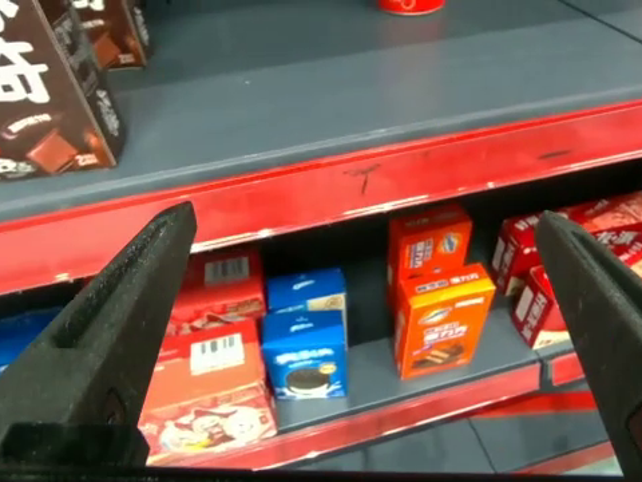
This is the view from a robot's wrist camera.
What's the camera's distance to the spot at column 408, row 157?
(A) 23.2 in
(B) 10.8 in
(B)
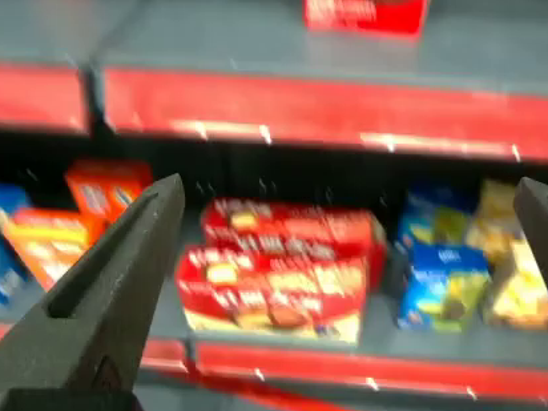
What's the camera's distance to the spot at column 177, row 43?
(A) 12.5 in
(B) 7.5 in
(A)
